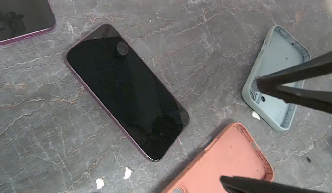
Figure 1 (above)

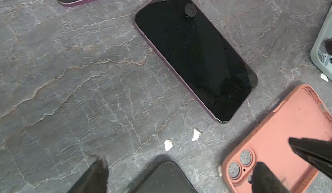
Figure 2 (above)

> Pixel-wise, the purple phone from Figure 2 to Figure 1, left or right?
left
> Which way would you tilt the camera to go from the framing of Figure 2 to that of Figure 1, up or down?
up
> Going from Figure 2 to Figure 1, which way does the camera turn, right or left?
right
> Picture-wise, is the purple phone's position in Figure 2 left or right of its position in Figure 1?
right
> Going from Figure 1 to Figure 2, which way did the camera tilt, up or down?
down
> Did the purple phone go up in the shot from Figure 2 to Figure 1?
no
